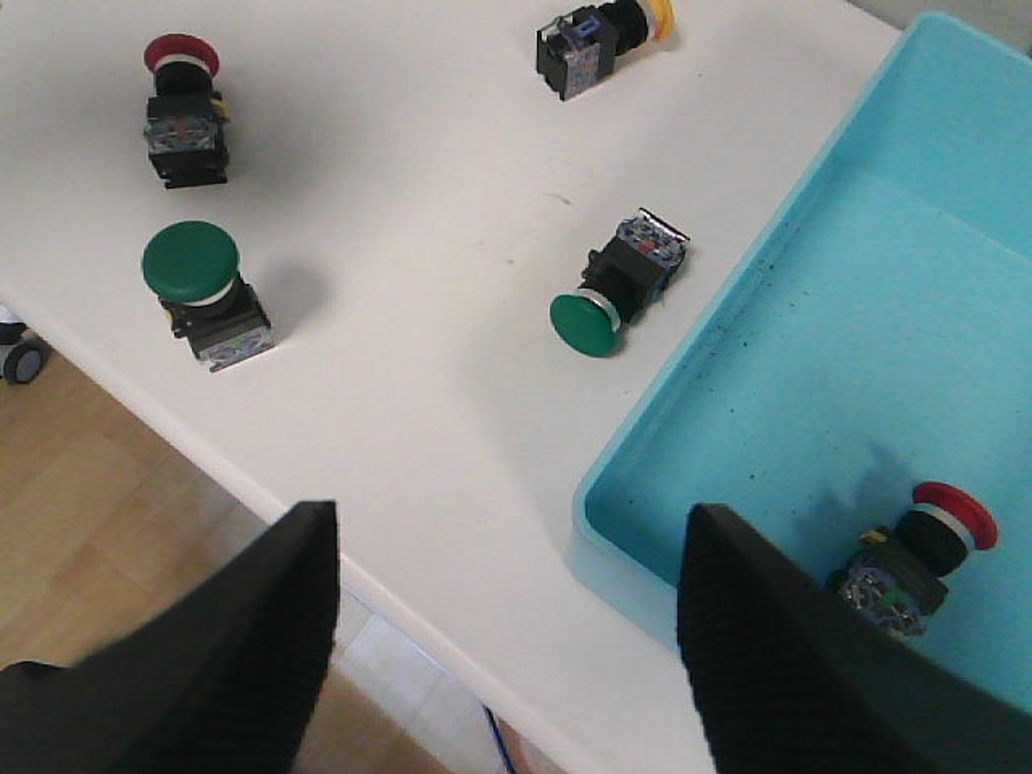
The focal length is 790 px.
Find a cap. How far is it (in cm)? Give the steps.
Location: (191, 258)
Endpoints: (142, 262), (237, 262)
Size in pixels = 237 - 142 = 95 px
True size ≈ 3.7 cm
Distance = focal length * true size / size in pixels = 790 * 3.7 / 95 = 30.8 cm
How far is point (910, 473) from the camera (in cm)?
39.2
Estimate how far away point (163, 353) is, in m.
0.39
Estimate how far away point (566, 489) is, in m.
0.38
